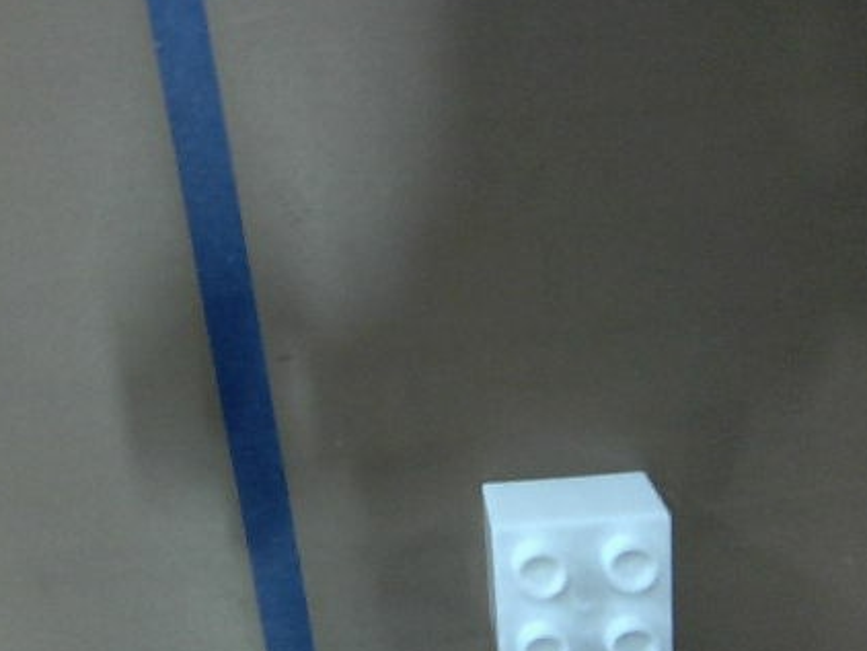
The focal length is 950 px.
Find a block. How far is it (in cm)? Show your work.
Pixel: (578, 573)
Edges: (490, 583), (672, 570)
Size in the image = sqrt((672 - 490)^2 + (583 - 570)^2) = 182 px
Real size ≈ 3.2 cm
Depth = focal length * real size / size in the image = 950 * 3.2 / 182 = 16.7 cm
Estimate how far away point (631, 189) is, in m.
0.16
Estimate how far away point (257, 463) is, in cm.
18.0
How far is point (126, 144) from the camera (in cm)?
16.4
